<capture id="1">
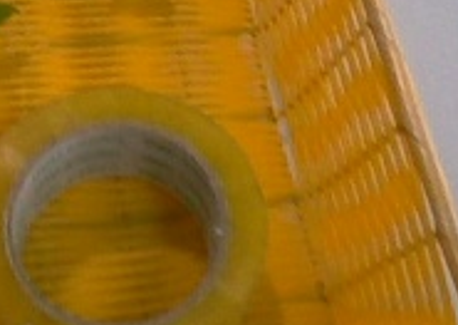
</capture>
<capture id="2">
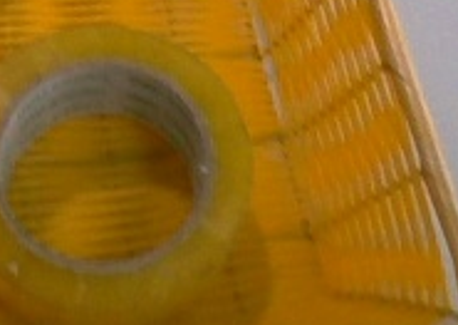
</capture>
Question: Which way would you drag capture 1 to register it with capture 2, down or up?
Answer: up

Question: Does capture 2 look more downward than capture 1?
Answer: yes

